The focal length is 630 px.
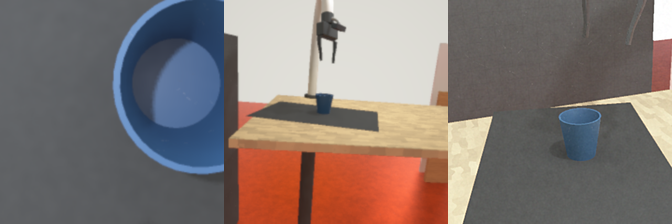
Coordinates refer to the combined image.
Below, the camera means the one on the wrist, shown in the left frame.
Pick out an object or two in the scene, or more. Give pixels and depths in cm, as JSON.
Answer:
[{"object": "cup", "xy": [202, 82], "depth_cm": 36.2}]

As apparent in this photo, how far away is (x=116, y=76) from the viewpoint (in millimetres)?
279

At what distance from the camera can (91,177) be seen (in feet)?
1.198

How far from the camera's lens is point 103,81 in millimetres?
363

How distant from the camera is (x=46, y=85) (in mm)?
361

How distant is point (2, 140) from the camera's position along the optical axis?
0.361 m
